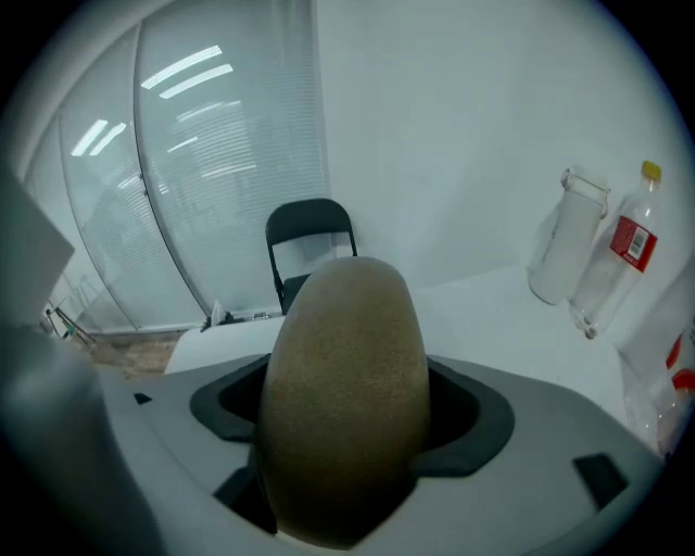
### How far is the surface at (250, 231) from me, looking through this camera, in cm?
87.9cm

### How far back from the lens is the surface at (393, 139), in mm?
566mm

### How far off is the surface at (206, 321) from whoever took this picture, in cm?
105.5cm

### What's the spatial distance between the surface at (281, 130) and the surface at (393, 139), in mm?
553mm

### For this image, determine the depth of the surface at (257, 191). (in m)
0.776m

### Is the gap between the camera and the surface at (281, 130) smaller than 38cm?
no

